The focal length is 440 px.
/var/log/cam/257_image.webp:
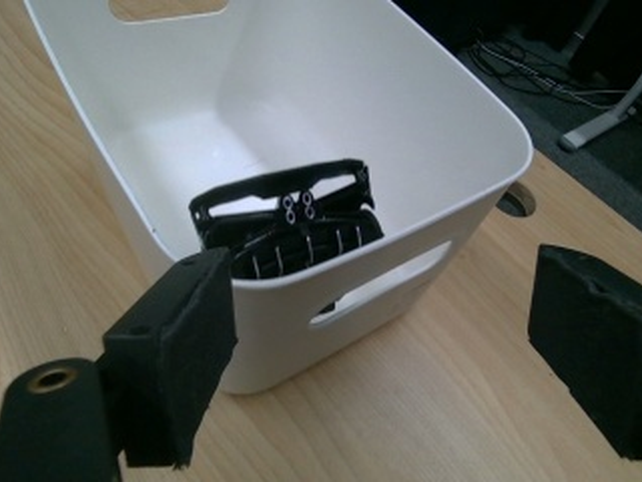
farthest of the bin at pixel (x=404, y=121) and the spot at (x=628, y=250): spot at (x=628, y=250)
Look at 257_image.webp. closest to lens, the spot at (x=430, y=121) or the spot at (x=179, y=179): spot at (x=430, y=121)
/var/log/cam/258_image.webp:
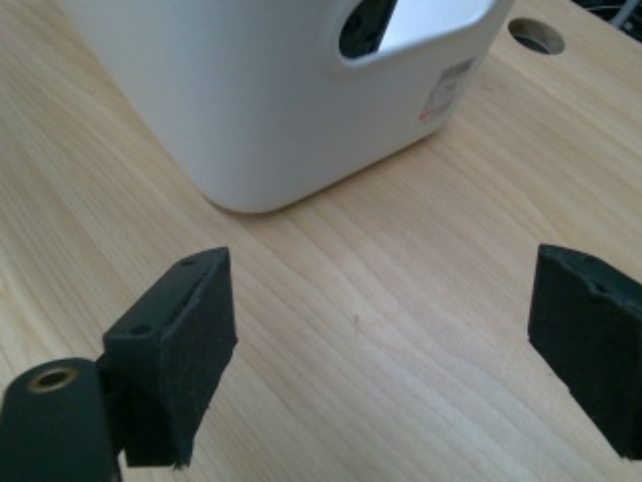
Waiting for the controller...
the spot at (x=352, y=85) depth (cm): 16.6
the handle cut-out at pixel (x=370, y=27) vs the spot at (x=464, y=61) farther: spot at (x=464, y=61)
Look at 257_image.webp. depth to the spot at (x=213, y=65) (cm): 36.9
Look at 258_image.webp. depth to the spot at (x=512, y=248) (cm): 23.0
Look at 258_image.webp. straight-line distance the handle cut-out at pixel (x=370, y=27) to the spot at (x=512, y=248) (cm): 13.6
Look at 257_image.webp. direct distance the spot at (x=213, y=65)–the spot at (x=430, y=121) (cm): 19.8
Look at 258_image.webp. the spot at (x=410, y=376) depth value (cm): 18.7
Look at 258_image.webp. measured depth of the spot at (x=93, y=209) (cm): 20.9
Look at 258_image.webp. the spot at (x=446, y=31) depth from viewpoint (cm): 18.0
